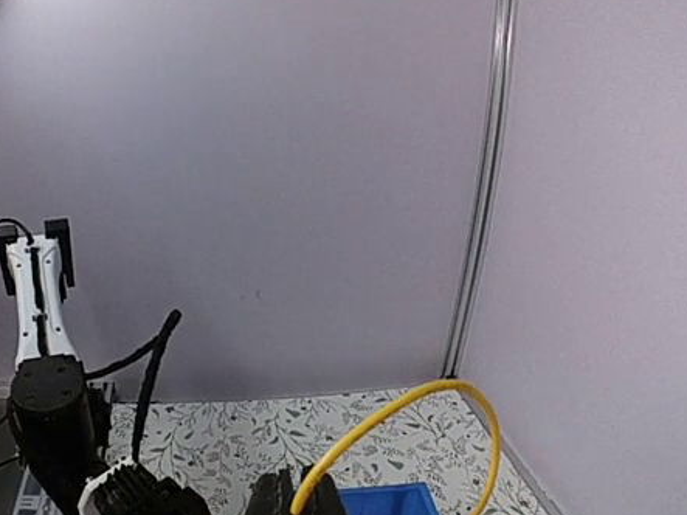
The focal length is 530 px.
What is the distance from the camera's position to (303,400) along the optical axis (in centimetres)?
102.1

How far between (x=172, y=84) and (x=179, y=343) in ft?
1.616

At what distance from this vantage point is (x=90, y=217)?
2.780 ft

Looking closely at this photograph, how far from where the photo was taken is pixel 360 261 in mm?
1028

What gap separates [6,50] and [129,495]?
76.7cm

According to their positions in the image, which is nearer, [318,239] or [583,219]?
[583,219]

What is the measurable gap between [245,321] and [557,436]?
613 millimetres

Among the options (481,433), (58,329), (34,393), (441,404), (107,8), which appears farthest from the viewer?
(441,404)

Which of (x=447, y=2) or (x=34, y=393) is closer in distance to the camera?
(x=34, y=393)

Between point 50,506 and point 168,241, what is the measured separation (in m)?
0.501

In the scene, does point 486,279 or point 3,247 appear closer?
point 3,247

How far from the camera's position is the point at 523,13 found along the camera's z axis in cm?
86.3

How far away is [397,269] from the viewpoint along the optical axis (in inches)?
41.62

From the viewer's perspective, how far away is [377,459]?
0.882 meters

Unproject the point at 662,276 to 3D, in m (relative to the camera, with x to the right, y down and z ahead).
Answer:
(0.423, 0.031, 0.615)

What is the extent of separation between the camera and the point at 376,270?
1045 mm

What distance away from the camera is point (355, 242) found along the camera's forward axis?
1.009 m

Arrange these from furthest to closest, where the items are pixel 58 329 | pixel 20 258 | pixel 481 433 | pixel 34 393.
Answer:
pixel 481 433 > pixel 20 258 > pixel 58 329 > pixel 34 393

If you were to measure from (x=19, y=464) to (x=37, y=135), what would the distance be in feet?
1.844

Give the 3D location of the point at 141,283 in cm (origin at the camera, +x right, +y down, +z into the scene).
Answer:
(-36.8, 5.0, 92.1)

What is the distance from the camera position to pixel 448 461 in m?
0.893

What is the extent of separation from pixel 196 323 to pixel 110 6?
59.6 cm

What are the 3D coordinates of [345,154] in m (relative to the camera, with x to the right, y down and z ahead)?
(0.004, -0.184, 0.934)
